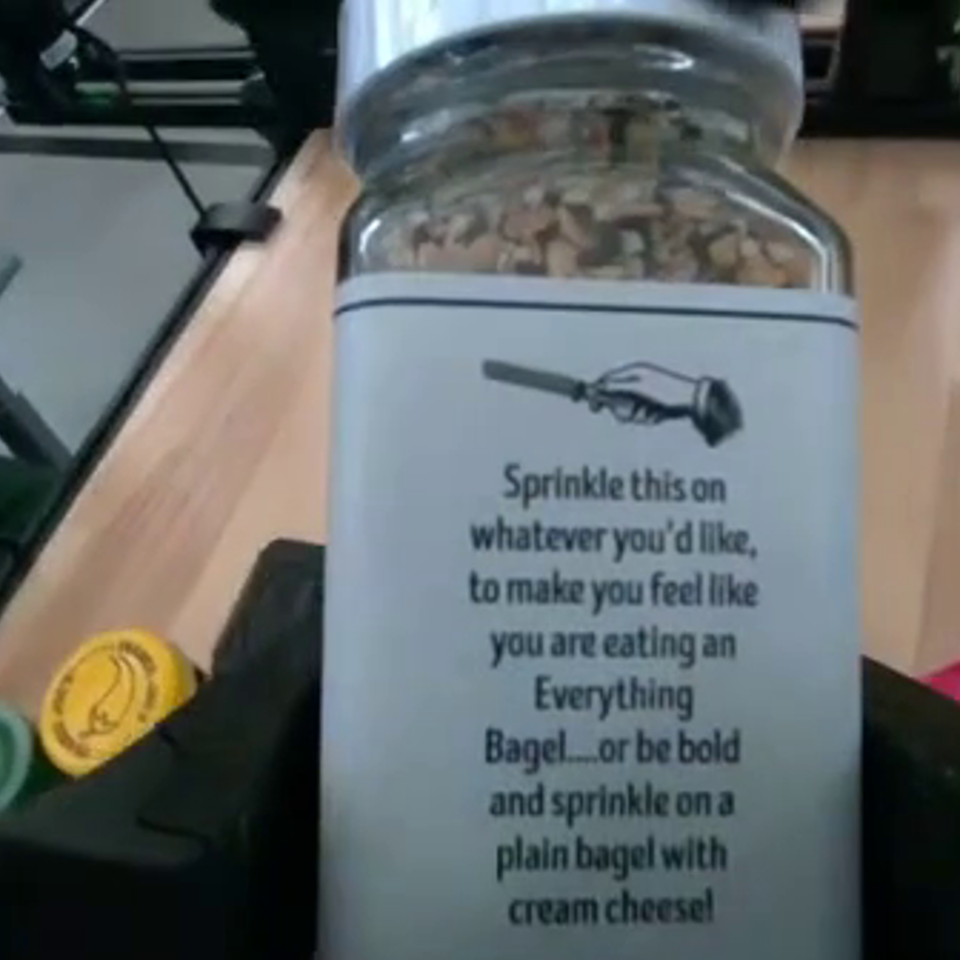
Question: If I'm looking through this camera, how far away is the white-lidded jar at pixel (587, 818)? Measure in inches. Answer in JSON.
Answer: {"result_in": 2.8}

